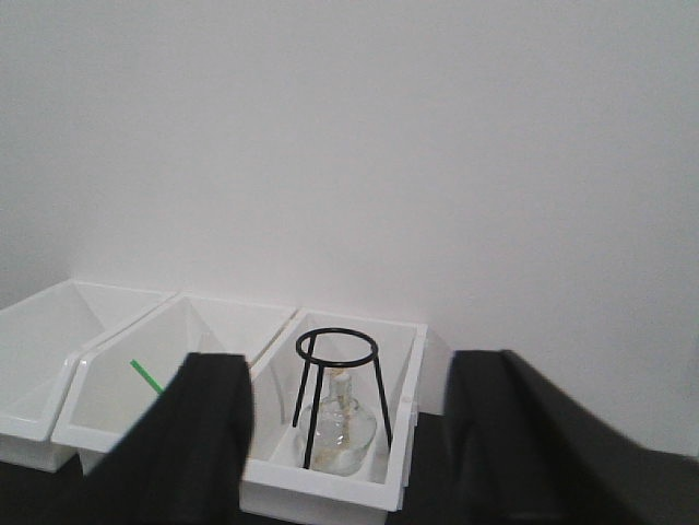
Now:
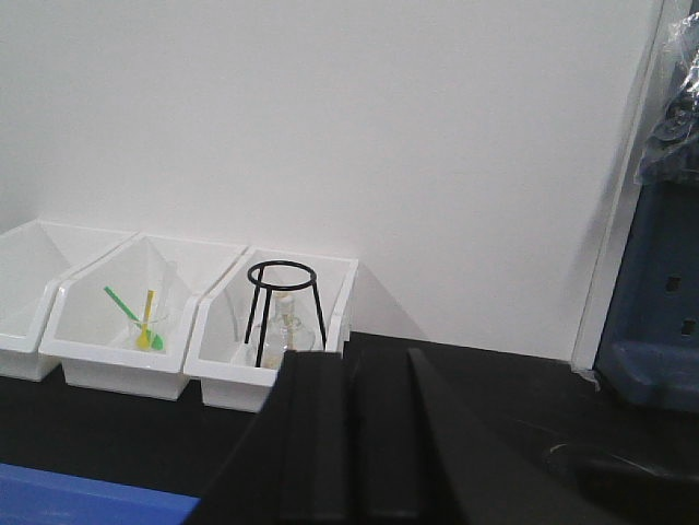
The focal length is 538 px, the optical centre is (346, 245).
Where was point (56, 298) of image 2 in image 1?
[75, 374]
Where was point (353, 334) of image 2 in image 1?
[422, 415]
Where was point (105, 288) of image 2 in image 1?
[132, 361]
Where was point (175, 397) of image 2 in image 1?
hidden
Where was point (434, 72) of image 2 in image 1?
[516, 103]
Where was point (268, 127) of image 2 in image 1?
[321, 173]
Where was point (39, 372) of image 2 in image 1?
[55, 462]
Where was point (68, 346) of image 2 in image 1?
[84, 433]
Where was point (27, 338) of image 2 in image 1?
[40, 423]
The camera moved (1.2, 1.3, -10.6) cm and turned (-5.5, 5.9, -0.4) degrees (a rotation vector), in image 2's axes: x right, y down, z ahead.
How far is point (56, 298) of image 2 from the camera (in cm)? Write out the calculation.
In image 1: (75, 374)
Lens distortion: small
Without the rotation = (75, 374) rotated by (5.5, -5.9, 0.4) degrees = (7, 324)
Parallax in x = 7 − 56 = -49 px
Pixels from centre = 7 − 346 = -339 px
Depth = (focal length × move right − pixels from centre × move ahead) / parallax = (538 × 1.2 − (-339) × (-10.6)) / (-49) = (645.6 − 3593.4) / (-49) = -2947.8 / (-49) = 60.2 cm
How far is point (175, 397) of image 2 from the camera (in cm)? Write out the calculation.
In image 1: hidden, so can't triangulate
Depth ≈ 60.4 cm
